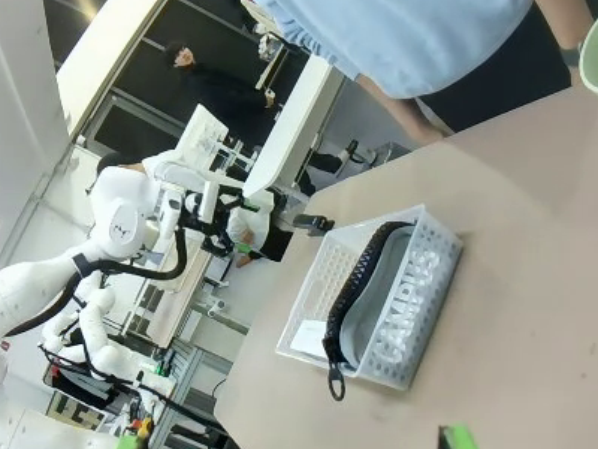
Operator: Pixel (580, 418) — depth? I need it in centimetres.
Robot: ~35.3 cm
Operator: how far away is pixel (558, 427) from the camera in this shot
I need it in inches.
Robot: ~14.5 in
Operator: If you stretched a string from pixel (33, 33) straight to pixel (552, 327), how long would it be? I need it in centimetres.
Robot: ~438.4 cm
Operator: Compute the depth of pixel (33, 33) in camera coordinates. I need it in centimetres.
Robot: ~376.6 cm
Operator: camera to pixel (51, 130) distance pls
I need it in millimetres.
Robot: ~5258 mm
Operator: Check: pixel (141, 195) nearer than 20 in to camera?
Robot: No
